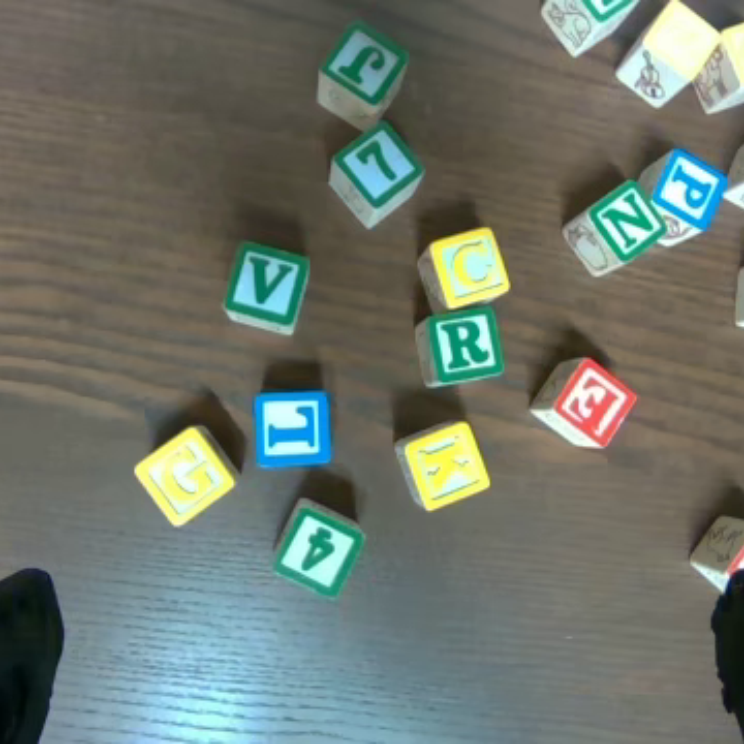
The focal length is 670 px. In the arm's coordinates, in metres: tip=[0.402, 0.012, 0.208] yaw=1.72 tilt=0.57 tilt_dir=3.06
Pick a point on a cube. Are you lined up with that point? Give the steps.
Cube: at (184, 472)
Where the gripper would land: (311, 493)
Offset right in the image ≈ -0.052 m
Offset up in the image ≈ 0.011 m
Image right, in the arm's axes = (cos(yaw), sin(yaw)) = (cos(1.72), sin(1.72)) = (-0.149, 0.989)
Image up, in the arm's axes = (-sin(yaw), cos(yaw)) = (-0.989, -0.149)
Move = offset right × image right + offset up × image up = -0.052 × (-0.149, 0.989) + 0.011 × (-0.989, -0.149) = (-0.003, -0.053) m
Goal = tip + move = (0.402, 0.012) + (-0.003, -0.053) = (0.399, -0.041) m
Length of the move = √((-0.003)² + (-0.053)²) = 0.053 m
Lined up (within 0.02 m)? 0.053 ≥ 0.02, so no
